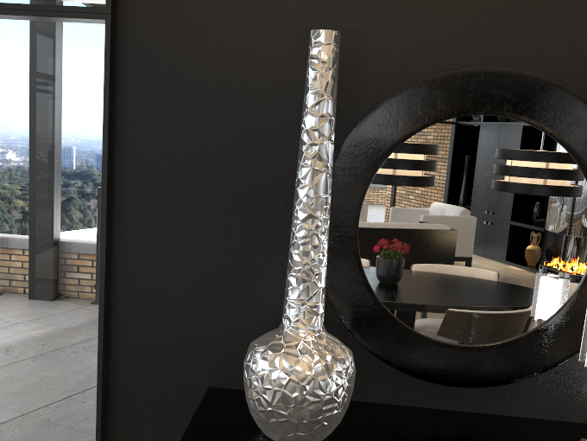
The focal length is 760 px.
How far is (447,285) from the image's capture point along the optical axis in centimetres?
262

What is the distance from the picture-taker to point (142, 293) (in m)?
2.70

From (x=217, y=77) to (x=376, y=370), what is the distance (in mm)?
1154

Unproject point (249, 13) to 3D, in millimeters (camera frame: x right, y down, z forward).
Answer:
(-147, -679, 2582)

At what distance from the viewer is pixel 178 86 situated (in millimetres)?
2620

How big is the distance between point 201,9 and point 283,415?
1.35 metres

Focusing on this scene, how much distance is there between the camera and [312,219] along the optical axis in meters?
2.22

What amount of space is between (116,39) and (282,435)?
143 cm

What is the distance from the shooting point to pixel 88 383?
274 cm

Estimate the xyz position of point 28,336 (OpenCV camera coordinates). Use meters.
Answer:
(-0.98, 0.43, 2.74)

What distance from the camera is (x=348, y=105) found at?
8.52 feet

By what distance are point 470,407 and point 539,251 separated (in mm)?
592

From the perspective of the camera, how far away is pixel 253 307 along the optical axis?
106 inches

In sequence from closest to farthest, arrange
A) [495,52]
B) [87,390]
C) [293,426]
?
1. [293,426]
2. [495,52]
3. [87,390]

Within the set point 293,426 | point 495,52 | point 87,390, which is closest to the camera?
point 293,426

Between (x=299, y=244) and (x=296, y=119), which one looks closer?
(x=299, y=244)

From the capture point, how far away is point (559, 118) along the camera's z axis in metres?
2.54

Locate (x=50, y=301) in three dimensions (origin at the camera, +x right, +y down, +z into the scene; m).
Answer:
(-0.89, 0.29, 2.72)

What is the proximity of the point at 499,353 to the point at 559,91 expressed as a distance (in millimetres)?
877

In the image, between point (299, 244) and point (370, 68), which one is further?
point (370, 68)

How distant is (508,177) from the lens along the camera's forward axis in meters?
2.57

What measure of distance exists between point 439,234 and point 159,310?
3.34ft
